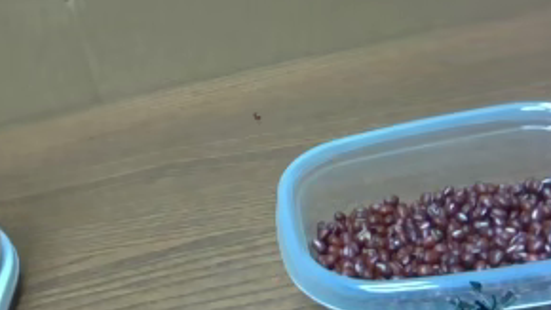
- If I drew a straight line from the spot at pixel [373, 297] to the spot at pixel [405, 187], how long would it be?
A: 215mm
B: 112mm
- B
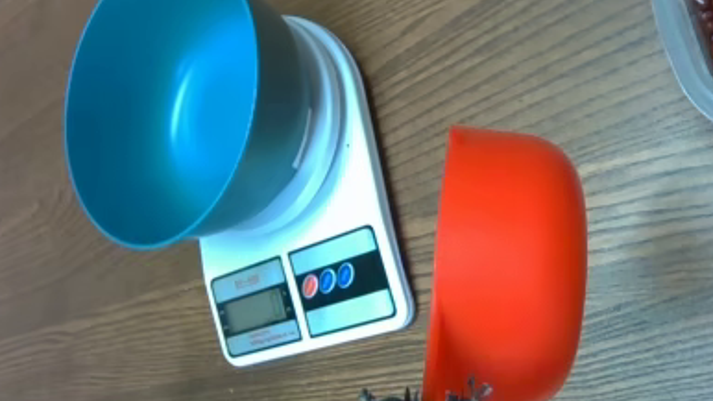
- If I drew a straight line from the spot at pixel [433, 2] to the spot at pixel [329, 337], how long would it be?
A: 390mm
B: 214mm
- B
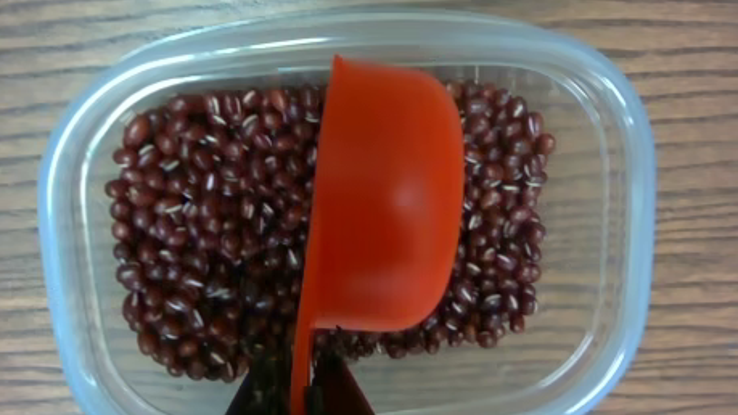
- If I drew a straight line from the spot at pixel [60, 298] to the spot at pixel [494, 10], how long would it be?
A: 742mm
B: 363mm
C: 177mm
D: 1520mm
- C
